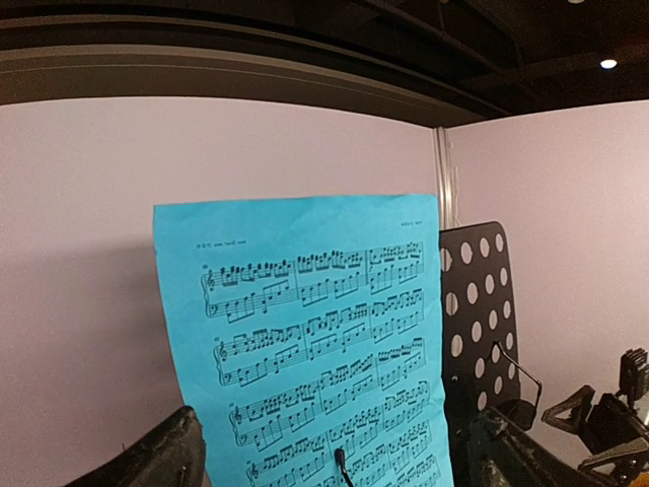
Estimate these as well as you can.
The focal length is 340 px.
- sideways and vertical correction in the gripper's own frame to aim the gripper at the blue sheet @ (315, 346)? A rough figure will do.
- Left by 0.01 meters; down by 0.06 meters.
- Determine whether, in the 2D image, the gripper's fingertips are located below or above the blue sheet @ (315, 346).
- Below.
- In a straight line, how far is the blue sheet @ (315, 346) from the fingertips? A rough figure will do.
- 0.12 meters.
